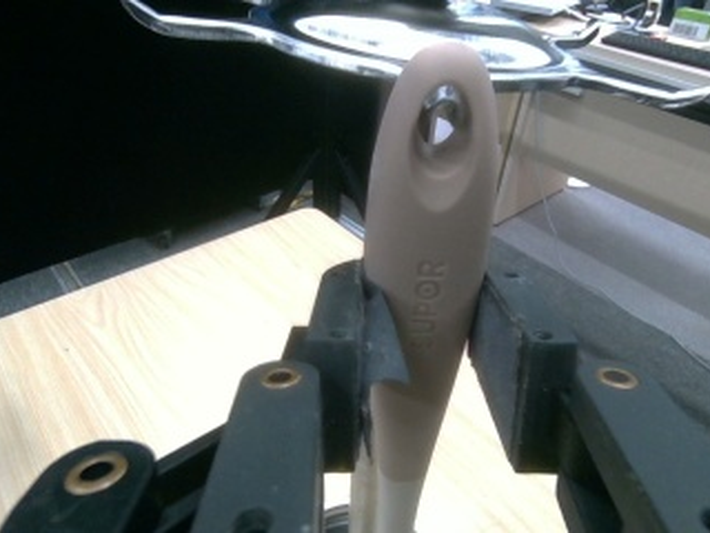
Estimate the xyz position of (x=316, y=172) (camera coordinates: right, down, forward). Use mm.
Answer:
(-126, -310, 1593)

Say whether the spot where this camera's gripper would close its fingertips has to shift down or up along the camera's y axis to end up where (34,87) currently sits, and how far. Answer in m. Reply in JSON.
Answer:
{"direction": "up", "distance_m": 0.392}

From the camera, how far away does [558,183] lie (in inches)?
75.63

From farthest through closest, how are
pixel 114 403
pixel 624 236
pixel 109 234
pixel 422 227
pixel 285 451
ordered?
pixel 624 236 > pixel 109 234 > pixel 114 403 > pixel 422 227 > pixel 285 451

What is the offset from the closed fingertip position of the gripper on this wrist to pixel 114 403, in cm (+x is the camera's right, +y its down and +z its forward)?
(-25.0, 12.8, 37.1)

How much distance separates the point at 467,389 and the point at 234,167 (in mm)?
1153

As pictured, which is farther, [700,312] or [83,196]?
[700,312]

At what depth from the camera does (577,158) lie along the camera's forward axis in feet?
4.814

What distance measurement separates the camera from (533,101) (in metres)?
1.496

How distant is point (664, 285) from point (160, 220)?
1.623 m

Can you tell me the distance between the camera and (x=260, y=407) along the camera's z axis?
64 mm

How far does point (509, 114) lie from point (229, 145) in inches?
35.37

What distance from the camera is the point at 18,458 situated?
0.435 metres

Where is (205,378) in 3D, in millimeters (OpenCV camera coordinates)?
(-156, 117, 511)

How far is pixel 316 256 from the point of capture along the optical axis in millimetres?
676

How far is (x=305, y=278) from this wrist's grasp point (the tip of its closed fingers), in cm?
53.4

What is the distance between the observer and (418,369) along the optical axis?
0.328ft

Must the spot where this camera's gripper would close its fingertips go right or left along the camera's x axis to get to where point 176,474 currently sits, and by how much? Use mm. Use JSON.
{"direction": "left", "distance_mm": 37}

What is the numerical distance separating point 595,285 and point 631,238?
37.0cm

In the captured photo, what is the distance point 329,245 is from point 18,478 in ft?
1.410

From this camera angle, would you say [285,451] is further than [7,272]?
No

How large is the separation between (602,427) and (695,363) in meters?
1.591

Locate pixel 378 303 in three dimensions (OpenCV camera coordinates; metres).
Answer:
(0.005, 0.007, 0.092)

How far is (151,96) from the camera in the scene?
3.988 ft

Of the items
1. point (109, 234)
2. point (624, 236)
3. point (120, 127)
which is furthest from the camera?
point (624, 236)

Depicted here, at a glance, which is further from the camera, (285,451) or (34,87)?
(34,87)

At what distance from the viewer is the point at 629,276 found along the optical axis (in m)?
1.597
